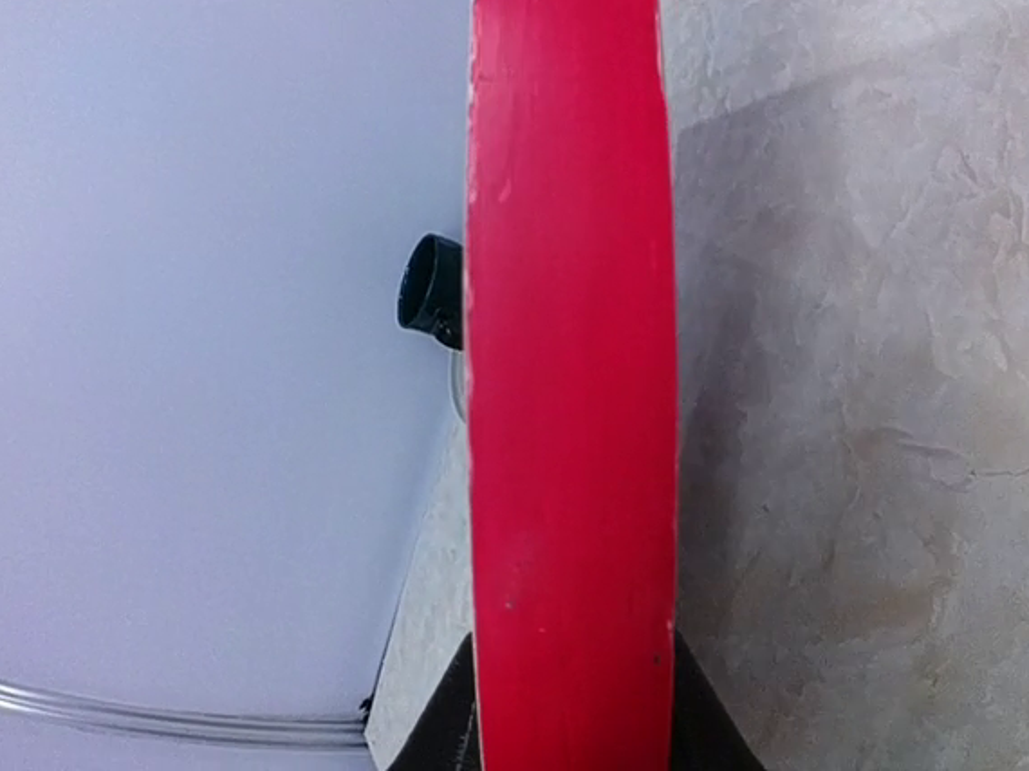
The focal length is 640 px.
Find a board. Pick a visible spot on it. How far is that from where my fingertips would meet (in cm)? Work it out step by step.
Where the fingertips would meet: at (569, 654), depth ≈ 9.4 cm
Board: at (569, 284), depth ≈ 7.8 cm
Forward = object depth - fingertip depth = 7.8 - 9.4 = -1.6 cm
Right of the fingertips ≈ 0.0 cm
Down from the fingertips ≈ -5.7 cm
Total distance = √(forward² + right² + down²) = √((-1.6)² + 0.0² + (-5.7)²) = 5.9 cm
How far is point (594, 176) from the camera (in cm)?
8.1
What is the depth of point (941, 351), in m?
0.247
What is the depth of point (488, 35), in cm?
8.6
